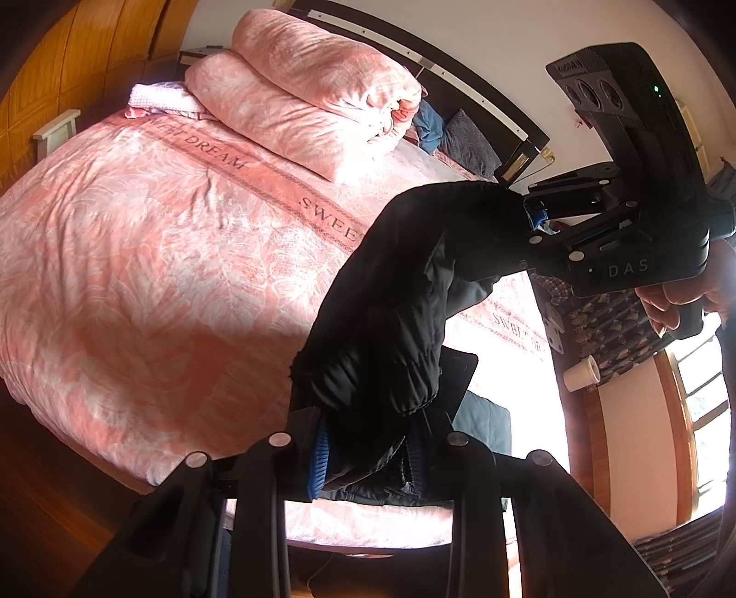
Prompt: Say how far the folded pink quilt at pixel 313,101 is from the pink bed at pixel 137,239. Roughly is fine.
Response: 52 centimeters

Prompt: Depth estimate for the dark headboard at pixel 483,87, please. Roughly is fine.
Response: 124 centimeters

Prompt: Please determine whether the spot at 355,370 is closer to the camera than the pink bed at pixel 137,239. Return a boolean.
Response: true

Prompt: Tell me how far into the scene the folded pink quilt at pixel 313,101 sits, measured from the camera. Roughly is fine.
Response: 55 centimeters

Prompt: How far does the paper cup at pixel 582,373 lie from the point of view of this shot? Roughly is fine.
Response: 164 centimeters

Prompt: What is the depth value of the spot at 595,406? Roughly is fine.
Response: 169 centimeters

